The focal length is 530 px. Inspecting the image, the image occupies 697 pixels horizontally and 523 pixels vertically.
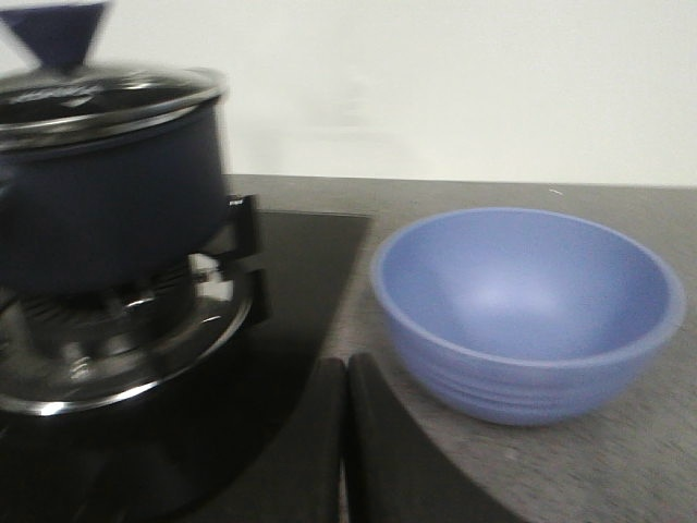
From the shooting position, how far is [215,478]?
25.9 cm

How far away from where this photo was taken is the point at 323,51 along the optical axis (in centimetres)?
53.9

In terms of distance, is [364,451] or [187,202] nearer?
[364,451]

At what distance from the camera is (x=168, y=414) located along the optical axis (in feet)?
0.974

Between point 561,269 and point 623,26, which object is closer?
point 561,269

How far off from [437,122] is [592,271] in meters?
0.287

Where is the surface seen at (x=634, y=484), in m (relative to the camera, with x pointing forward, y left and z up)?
(0.249, -0.131, -0.108)

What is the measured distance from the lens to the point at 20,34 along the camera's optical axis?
0.281 metres

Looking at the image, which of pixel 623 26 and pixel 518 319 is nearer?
pixel 518 319

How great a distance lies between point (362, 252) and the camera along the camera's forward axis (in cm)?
44.9

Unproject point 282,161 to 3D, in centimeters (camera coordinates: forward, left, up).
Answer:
(60.3, 7.9, 10.0)

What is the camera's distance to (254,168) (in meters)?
0.612

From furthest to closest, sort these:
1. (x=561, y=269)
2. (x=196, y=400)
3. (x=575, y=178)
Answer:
1. (x=575, y=178)
2. (x=561, y=269)
3. (x=196, y=400)

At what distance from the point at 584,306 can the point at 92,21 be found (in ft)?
1.064

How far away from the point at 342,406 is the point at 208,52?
53.7 centimetres

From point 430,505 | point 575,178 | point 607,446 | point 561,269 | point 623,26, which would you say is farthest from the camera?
point 575,178

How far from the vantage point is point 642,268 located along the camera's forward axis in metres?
0.298

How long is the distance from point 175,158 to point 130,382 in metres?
0.131

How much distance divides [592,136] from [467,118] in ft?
0.421

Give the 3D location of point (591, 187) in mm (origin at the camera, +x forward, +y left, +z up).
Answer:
(545, -243, 63)

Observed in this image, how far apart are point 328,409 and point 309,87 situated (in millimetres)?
510

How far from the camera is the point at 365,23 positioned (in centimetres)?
52.2

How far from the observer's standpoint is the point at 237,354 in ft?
1.107
